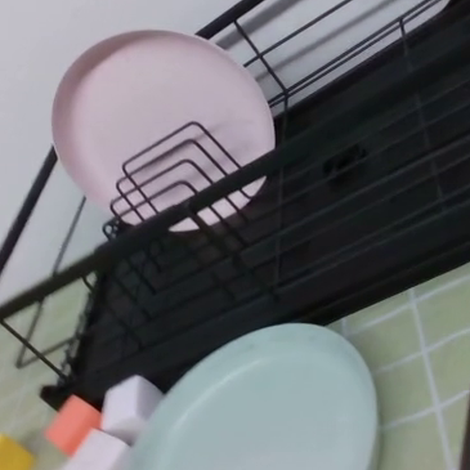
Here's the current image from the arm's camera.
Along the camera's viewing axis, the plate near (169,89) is 64.8 centimetres out.
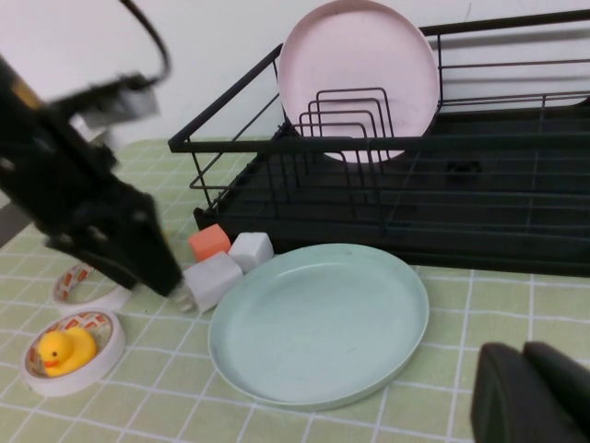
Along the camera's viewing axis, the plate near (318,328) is 46.8 centimetres out.
